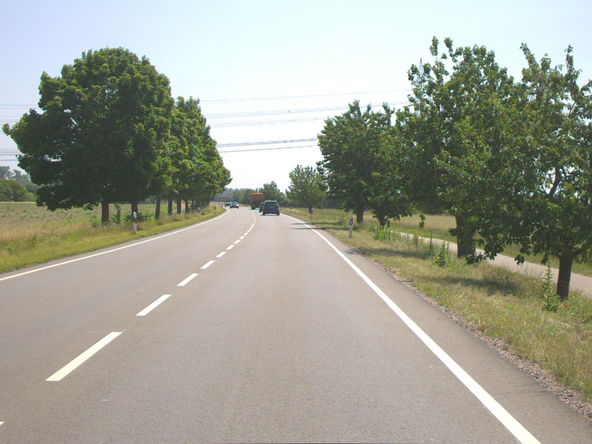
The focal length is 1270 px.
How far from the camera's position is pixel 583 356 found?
13.0m

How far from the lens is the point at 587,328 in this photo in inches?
665

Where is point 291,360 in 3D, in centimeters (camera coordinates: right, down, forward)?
(-4, 132, 1218)

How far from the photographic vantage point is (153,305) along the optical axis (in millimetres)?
18242

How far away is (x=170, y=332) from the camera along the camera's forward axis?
47.8ft

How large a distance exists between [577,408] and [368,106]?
6675 cm

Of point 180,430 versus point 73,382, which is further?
point 73,382

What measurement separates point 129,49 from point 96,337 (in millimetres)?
55601

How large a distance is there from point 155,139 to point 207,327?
51.3 meters

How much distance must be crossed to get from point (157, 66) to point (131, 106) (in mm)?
2582

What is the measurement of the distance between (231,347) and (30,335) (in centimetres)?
249

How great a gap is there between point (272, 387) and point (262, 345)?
9.70 ft

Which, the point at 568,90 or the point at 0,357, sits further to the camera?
the point at 568,90

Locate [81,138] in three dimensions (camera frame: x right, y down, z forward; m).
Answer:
(-11.33, -4.41, 67.24)

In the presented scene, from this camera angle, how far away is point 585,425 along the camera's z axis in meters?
8.69

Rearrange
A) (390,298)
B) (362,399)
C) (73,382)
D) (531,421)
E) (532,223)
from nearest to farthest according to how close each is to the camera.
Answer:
(531,421)
(362,399)
(73,382)
(390,298)
(532,223)

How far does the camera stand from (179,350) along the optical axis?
12.7m

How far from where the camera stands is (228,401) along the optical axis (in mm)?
9617

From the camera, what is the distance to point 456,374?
1128cm

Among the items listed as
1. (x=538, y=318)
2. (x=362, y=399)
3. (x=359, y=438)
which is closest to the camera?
(x=359, y=438)

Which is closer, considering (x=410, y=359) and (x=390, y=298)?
(x=410, y=359)

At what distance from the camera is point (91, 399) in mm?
9687

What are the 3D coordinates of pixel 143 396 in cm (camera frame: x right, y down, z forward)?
(-119, 136, 992)
